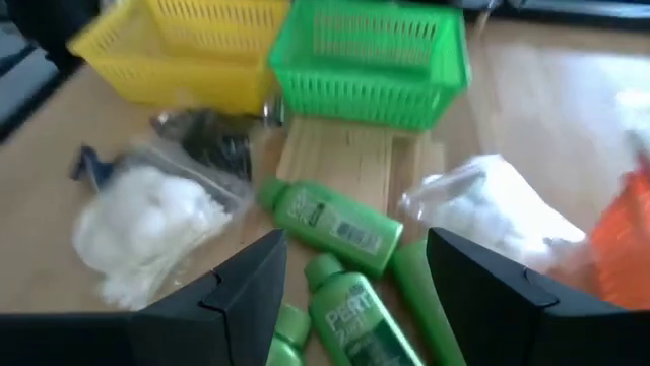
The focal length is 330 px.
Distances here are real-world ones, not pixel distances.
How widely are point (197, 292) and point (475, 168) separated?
9.04 inches

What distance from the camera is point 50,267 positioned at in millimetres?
203

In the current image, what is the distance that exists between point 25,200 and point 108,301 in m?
0.114

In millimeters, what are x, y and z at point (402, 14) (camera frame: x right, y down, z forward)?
(66, -155, 303)

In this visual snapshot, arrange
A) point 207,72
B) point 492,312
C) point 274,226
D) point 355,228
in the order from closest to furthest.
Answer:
1. point 492,312
2. point 355,228
3. point 274,226
4. point 207,72

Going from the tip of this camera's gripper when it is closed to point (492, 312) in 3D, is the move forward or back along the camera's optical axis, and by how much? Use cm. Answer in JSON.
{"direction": "back", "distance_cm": 3.9}

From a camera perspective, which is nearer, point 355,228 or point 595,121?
point 355,228

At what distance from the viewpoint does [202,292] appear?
6.3cm

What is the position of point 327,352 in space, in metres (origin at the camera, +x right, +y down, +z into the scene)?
(-0.002, 0.094, 0.180)

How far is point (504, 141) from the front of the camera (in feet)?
0.918

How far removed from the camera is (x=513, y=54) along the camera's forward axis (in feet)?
1.175

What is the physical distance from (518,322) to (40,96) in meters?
0.397

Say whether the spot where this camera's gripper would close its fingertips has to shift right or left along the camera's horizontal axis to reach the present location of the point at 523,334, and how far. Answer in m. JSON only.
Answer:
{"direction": "right", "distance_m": 0.026}

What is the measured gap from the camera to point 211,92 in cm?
26.4

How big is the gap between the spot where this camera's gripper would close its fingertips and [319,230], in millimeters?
96

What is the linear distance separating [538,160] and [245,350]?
28.2 centimetres

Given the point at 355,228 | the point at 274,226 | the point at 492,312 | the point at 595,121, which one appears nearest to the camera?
the point at 492,312

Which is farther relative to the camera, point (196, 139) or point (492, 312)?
point (196, 139)

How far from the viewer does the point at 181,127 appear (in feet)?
0.818

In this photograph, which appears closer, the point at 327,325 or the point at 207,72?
the point at 327,325

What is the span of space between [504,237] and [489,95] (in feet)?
0.569

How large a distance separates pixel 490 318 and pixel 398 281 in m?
0.128

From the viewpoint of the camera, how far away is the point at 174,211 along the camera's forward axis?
0.201 metres

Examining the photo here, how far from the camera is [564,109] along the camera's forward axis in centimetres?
30.7

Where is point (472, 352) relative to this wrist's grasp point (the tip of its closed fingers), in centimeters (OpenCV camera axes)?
(2.4, 2.3, -3.1)

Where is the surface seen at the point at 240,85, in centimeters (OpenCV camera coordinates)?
(-7.1, -7.5, 25.5)

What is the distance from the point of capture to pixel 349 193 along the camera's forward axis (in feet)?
0.800
